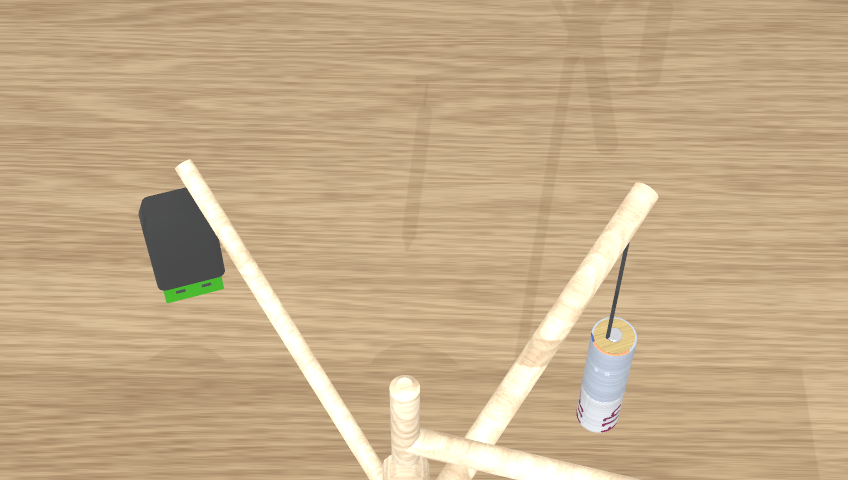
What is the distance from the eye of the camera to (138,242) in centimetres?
174.5

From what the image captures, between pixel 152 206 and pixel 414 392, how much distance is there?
129mm

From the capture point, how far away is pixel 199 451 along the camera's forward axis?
5.188ft

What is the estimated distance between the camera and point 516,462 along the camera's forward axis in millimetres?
385

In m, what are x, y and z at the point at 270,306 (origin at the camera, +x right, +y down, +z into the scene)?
(-0.048, 0.021, 0.442)

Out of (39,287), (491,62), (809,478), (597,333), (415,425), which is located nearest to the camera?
(415,425)

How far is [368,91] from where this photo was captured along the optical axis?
1888mm

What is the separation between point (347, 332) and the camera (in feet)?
5.484

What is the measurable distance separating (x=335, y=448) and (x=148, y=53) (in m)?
0.652

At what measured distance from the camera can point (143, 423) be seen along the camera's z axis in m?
1.601

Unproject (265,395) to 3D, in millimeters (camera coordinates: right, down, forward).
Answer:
(-180, 177, 1622)

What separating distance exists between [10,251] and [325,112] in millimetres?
435

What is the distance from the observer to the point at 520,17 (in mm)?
1967

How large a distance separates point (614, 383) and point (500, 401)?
121mm

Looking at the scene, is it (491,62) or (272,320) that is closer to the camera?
(272,320)

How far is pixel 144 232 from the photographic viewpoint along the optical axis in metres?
0.457

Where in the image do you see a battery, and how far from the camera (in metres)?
(606, 374), 0.573 metres

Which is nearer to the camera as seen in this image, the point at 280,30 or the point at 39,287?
the point at 39,287
